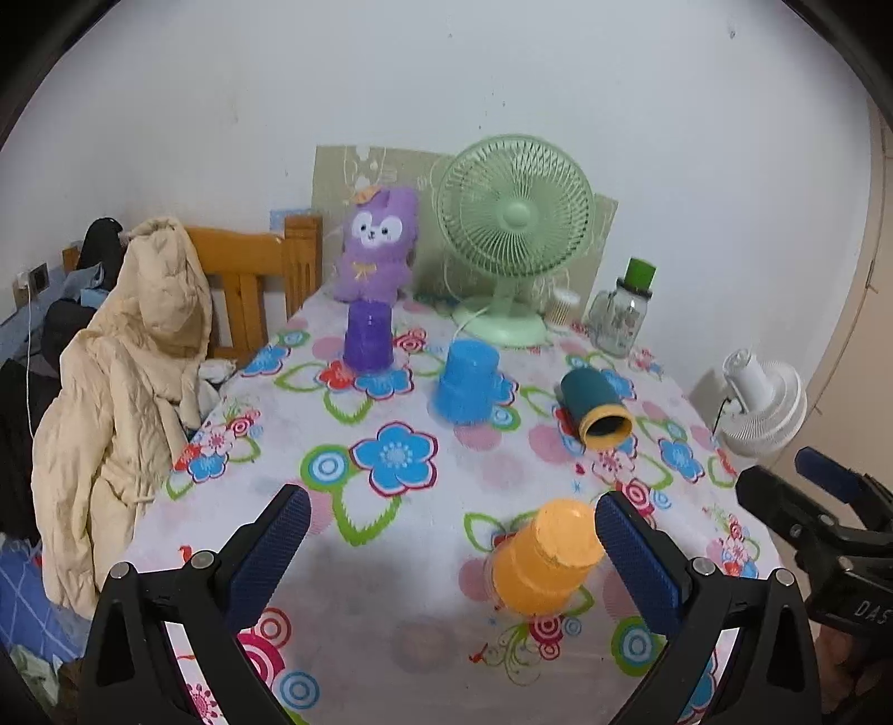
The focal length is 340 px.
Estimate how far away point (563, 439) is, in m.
0.386
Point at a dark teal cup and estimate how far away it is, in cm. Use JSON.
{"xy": [595, 407], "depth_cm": 36.3}
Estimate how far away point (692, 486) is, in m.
0.347
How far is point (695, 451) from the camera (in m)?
0.405
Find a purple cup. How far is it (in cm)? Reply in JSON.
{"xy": [368, 334], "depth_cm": 39.7}
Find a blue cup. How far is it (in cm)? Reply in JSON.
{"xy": [466, 382], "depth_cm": 34.5}
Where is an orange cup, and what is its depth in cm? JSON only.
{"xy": [545, 559], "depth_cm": 18.1}
